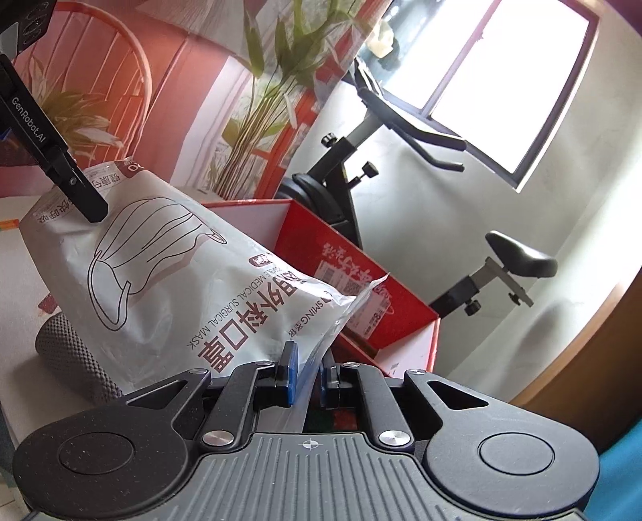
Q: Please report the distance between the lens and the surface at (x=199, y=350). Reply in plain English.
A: The camera is 133mm from the surface at (x=199, y=350).
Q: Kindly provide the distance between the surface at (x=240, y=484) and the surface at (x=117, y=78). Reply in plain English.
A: About 527mm.
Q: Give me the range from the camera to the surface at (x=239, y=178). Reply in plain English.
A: Its depth is about 740mm.
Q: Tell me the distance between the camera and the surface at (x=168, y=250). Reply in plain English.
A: 152mm.
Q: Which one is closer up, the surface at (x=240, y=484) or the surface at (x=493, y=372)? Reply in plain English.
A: The surface at (x=240, y=484) is nearer the lens.
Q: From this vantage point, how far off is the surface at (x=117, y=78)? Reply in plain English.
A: I'd estimate 317mm.
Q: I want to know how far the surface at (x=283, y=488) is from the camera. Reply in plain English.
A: Roughly 43mm.
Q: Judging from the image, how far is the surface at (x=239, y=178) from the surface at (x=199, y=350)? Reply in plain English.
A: Best guess: 689mm.
